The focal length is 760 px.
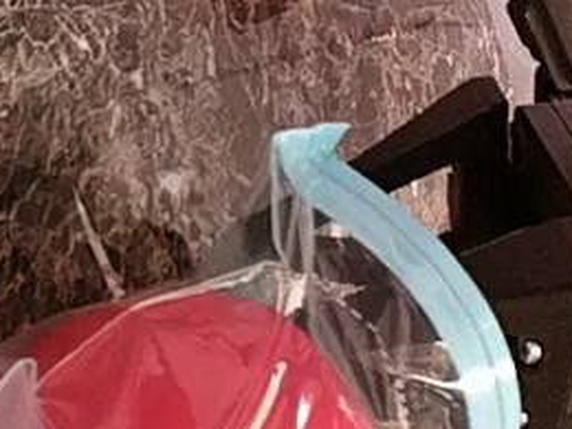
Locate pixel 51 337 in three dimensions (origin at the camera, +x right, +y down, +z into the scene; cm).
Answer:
(-4.1, 2.2, 12.9)

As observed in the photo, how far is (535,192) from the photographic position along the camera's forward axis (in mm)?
181

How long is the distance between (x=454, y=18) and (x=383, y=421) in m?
0.399

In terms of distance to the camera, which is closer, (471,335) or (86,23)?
(471,335)

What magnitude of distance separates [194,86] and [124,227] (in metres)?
0.055

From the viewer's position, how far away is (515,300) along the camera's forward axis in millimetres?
142

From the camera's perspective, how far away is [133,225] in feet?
0.624

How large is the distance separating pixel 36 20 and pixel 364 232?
9.2 centimetres

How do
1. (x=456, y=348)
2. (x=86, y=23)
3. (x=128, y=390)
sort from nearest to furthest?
1. (x=128, y=390)
2. (x=456, y=348)
3. (x=86, y=23)

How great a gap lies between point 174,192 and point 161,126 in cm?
1.9

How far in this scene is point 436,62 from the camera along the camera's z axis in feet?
1.410

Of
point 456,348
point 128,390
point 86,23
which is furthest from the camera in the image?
point 86,23

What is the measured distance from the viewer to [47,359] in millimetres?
123

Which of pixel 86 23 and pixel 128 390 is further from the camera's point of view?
pixel 86 23

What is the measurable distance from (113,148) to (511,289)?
4.05 inches

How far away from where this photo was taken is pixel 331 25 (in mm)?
311

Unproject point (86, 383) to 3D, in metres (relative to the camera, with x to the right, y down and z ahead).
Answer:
(-0.032, 0.028, 0.118)

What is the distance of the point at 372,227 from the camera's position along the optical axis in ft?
0.499

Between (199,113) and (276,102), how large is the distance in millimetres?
47

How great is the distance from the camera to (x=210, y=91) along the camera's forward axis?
8.99 inches

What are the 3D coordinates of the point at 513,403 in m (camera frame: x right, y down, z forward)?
(0.047, 0.037, 0.145)

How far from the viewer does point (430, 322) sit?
0.140 meters
